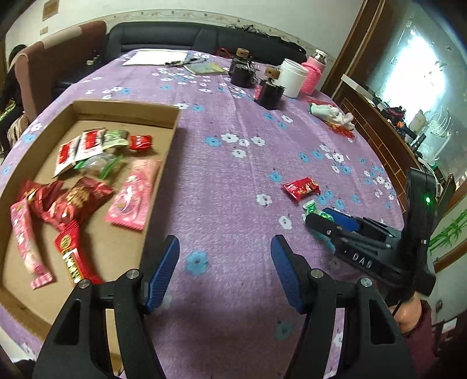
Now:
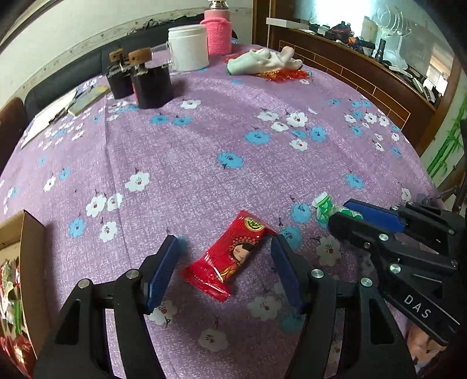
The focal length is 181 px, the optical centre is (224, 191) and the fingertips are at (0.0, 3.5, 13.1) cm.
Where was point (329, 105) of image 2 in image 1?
[358, 160]
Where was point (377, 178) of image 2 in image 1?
[369, 206]
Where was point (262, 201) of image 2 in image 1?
[314, 180]
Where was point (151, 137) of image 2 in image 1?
[264, 124]
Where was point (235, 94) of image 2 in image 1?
[311, 127]
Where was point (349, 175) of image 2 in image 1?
[354, 195]
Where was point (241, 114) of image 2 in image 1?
[312, 139]
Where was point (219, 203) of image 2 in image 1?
[297, 171]
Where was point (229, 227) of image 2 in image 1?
[302, 179]
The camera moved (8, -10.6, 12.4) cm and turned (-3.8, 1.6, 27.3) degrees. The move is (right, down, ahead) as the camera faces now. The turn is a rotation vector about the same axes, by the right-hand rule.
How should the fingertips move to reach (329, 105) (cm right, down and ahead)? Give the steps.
Match in image 1: (358, 160)
Lens distortion: too large to triangulate
Depth ≈ 23.6 cm
Right of the camera ≈ 17.2 cm
Down from the camera ≈ -14.1 cm
From the fingertips = (right, down, depth) - fingertips = (17.2, -14.1, 23.6) - (0.0, 3.5, 13.1) = (17.2, -17.6, 10.5) cm
Is that point where the fingertips would close? no
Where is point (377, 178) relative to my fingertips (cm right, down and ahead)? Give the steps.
Match in image 1: (369, 206)
Lens distortion: too large to triangulate
Depth ≈ 15.2 cm
Right of the camera ≈ 17.7 cm
Down from the camera ≈ -1.5 cm
From the fingertips = (right, down, depth) - fingertips = (17.7, -1.5, 15.2) - (0.0, 3.5, 13.1) = (17.7, -5.0, 2.1) cm
Is that point where the fingertips would close? no
